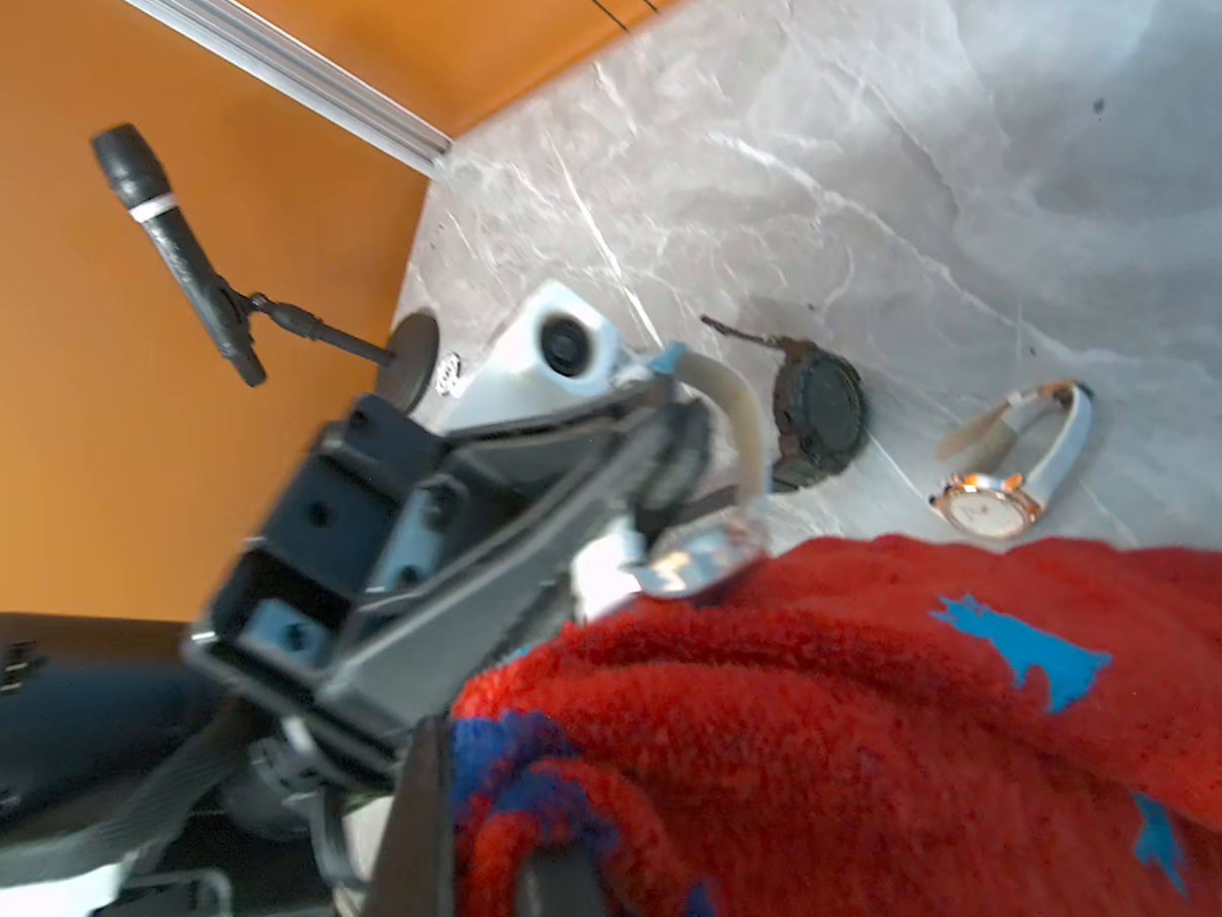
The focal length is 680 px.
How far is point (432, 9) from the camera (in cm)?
67.9
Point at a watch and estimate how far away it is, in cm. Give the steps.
Pixel: (993, 504)
Edge pixels: (978, 417), (1054, 493)
Size in pixels = sqrt((1054 - 978)^2 + (493 - 417)^2) = 107 px
Actual size: about 4.1 cm
Distance = focal length * actual size / size in pixels = 680 * 4.1 / 107 = 26.1 cm
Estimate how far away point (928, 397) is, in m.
0.31
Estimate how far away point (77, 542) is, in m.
0.67
